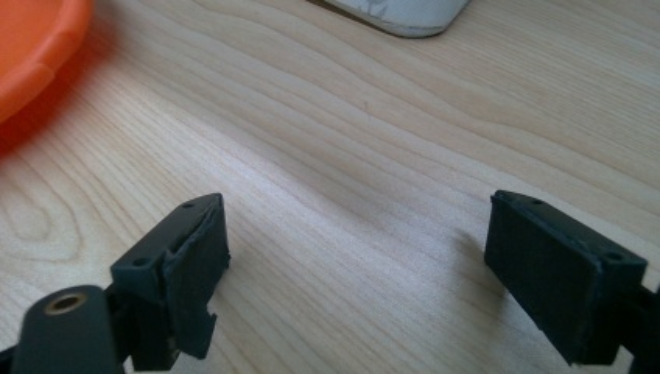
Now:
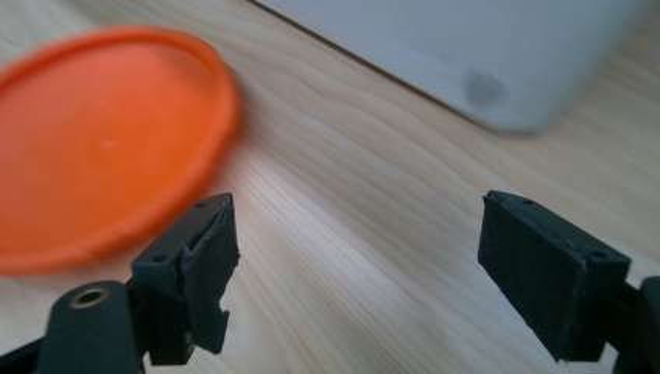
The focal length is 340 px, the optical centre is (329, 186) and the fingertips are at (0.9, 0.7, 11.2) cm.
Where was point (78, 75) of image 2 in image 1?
out of view
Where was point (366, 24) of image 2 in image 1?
out of view
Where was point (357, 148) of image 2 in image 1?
[246, 58]
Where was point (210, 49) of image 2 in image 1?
out of view
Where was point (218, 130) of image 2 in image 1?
[63, 30]
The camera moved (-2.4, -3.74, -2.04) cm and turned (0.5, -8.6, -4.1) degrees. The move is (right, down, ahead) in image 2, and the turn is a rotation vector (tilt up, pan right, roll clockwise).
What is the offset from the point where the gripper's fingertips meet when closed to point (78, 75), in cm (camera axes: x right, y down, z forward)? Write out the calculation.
Match in image 1: out of view, so can't triangulate
Depth by eye: about 20.1 cm
Right of the camera: about -15.0 cm
Down from the camera: about -6.7 cm
From the fingertips = (right, down, depth) - fingertips = (-15.0, -6.7, 20.1) - (0.9, 0.7, 11.2) = (-15.9, -7.4, 8.9) cm
Between the fingers? no
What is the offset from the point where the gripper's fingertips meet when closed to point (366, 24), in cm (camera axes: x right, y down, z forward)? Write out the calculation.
Match in image 1: out of view, so can't triangulate
Depth by eye: about 17.1 cm
Right of the camera = (x - centre x) * depth / focal length = (366 - 329) * 17.1 / 340 = 1.9 cm
Down from the camera = (y - centre y) * depth / focal length = (24 - 186) * 17.1 / 340 = -8.1 cm
From the fingertips = (right, down, depth) - fingertips = (1.9, -8.1, 17.1) - (0.9, 0.7, 11.2) = (1.0, -8.8, 5.9) cm
Between the fingers? no
